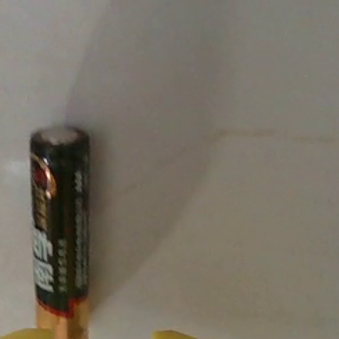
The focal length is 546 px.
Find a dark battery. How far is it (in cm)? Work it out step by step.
Pixel: (58, 237)
Endpoints: (32, 240), (89, 240)
Span in the image = 89 - 32 = 57 px
Actual span ≈ 1.0 cm
Depth = focal length * actual span / span in the image = 546 * 1.0 / 57 = 9.6 cm
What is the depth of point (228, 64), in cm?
8.3
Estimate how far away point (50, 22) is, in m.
0.089
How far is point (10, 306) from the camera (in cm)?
11.4
